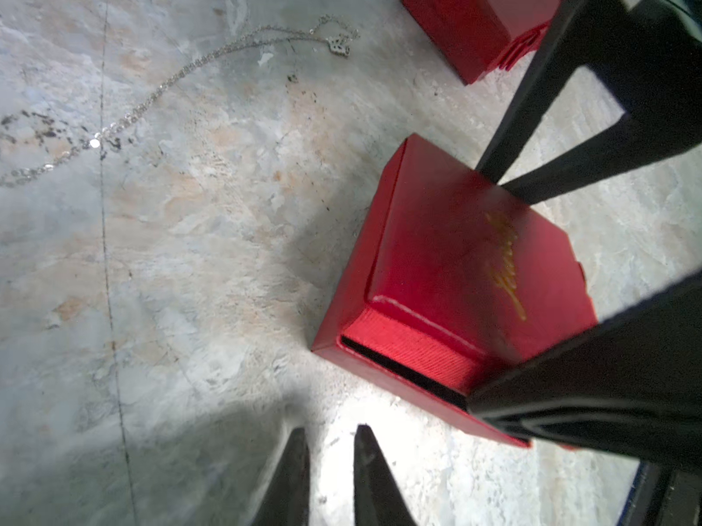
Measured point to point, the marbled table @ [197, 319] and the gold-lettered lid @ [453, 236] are 0.098 m apart.
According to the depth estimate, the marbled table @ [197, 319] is 0.108 m from the camera.
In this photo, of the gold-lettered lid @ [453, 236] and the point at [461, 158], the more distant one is the point at [461, 158].
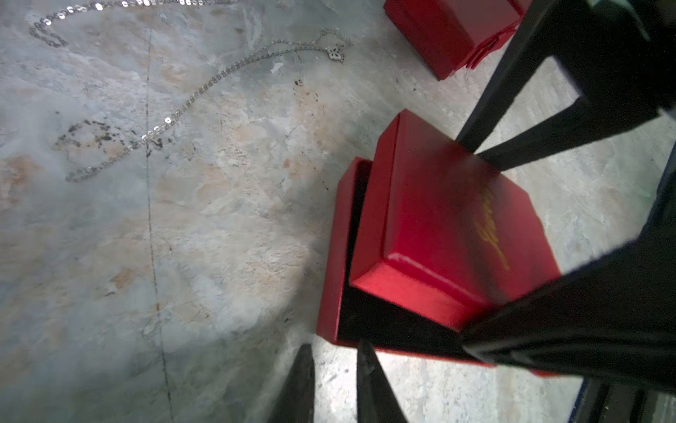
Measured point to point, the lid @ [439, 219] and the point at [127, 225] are 0.135 m apart.
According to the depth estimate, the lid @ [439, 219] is 0.086 m from the camera.
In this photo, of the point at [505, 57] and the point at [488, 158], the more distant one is the point at [488, 158].
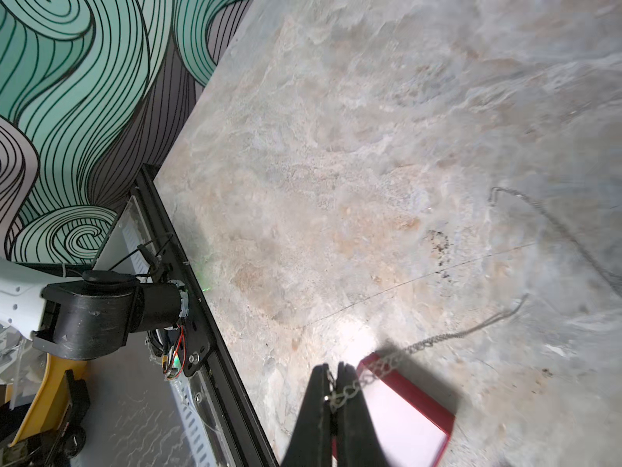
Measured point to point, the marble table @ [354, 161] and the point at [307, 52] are 0.174 m apart.
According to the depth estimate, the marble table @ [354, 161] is 0.286 m from the camera.
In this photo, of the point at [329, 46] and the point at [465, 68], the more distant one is the point at [329, 46].
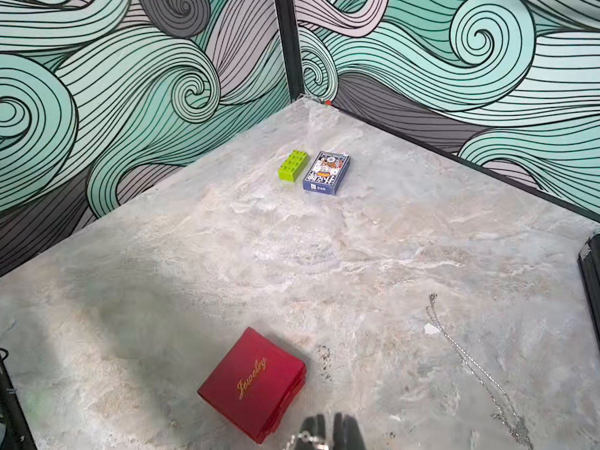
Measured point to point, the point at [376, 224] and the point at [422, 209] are 0.084 m apart.
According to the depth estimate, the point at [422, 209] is 0.566 m from the camera.
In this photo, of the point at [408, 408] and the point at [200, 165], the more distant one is the point at [200, 165].
